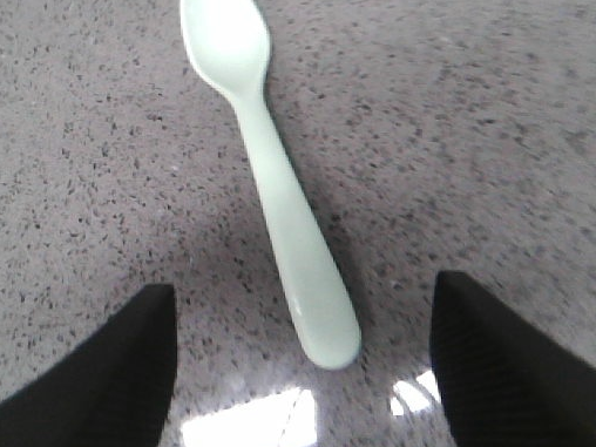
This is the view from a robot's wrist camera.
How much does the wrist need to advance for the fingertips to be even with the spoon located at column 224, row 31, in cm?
Around 13.5 centimeters.
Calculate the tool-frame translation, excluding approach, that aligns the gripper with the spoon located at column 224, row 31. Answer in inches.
1.1 inches to the left; 1.5 inches up.
